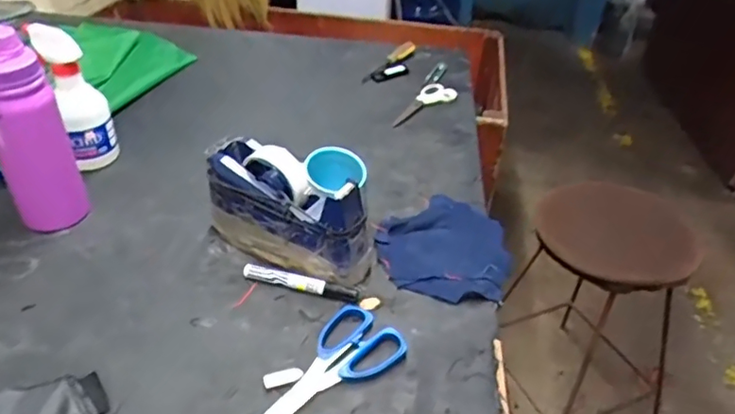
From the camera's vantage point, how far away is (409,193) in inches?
31.31

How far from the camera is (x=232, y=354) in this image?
0.567 m

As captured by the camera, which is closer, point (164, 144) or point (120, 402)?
point (120, 402)

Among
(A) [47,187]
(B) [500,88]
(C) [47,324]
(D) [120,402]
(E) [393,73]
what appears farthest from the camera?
(B) [500,88]

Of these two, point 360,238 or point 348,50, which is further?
point 348,50

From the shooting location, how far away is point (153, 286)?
0.631 m

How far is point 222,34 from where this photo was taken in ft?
3.676

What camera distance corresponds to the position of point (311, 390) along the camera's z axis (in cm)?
53.2

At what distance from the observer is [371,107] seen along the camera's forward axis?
3.177 ft

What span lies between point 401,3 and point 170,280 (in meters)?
2.444

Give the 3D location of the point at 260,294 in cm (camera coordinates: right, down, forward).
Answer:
(-12.0, 9.8, 63.6)

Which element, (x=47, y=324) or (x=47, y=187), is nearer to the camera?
(x=47, y=324)

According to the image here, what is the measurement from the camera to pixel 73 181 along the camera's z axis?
0.695 m

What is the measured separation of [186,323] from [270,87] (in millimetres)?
539

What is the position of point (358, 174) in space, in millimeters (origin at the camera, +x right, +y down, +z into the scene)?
(-11, -41, 708)

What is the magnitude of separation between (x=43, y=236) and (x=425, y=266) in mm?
457

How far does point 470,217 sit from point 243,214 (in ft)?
0.947

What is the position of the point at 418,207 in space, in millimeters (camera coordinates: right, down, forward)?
(69, 1, 780)

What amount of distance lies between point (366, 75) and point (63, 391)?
742 mm

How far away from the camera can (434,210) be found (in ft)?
2.400

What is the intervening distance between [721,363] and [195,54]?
5.615 ft

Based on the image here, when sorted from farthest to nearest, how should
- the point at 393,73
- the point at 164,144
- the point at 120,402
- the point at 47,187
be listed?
the point at 393,73
the point at 164,144
the point at 47,187
the point at 120,402

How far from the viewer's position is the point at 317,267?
638mm
